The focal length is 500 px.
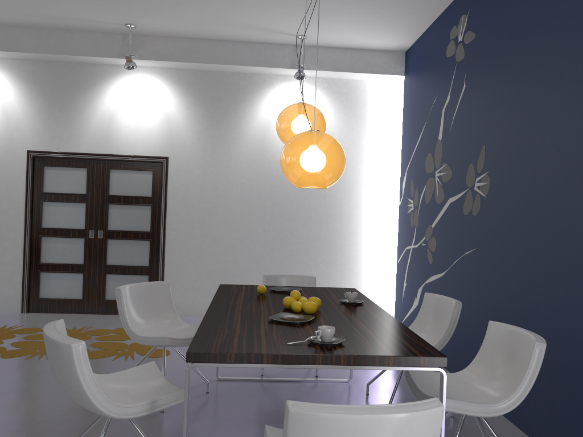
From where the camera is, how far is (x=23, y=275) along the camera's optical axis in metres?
6.38

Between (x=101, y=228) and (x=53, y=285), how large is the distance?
3.14 ft

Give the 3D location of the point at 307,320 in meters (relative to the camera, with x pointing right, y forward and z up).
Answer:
(0.09, 2.79, -0.56)

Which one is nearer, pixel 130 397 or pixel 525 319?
pixel 130 397

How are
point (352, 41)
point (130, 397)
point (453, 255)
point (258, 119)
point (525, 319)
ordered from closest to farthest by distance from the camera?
point (130, 397)
point (525, 319)
point (453, 255)
point (352, 41)
point (258, 119)

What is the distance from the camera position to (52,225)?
21.1ft

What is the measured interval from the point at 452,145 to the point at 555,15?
1.69 m

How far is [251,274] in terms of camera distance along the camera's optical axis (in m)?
6.60

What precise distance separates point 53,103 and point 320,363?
567 centimetres

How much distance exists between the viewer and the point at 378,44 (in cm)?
617

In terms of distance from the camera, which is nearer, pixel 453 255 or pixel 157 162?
pixel 453 255

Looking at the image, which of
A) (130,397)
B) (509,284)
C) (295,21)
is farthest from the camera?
(295,21)

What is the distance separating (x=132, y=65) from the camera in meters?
5.88

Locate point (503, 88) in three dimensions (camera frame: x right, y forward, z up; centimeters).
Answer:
(159, 379, 98)

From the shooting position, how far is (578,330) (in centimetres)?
281

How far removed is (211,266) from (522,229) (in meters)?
4.11

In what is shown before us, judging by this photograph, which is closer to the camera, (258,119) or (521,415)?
(521,415)

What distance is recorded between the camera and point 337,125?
262 inches

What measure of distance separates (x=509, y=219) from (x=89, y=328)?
4.55 m

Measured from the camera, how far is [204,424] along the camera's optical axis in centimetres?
326

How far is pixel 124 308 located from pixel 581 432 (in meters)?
2.97

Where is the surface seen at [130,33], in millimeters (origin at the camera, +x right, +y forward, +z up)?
(-1871, 5854, 2142)

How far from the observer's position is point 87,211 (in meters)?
6.46
